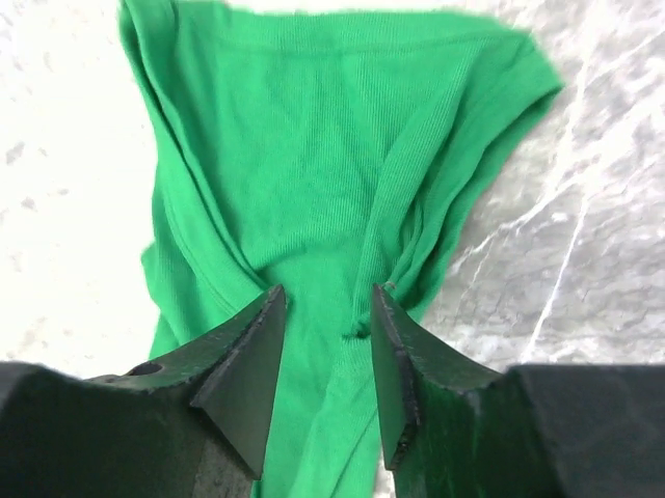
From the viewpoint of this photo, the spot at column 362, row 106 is 24.2 cm away.
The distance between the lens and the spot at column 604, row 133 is 23.2 cm.
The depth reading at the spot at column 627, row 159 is 23.1 cm.
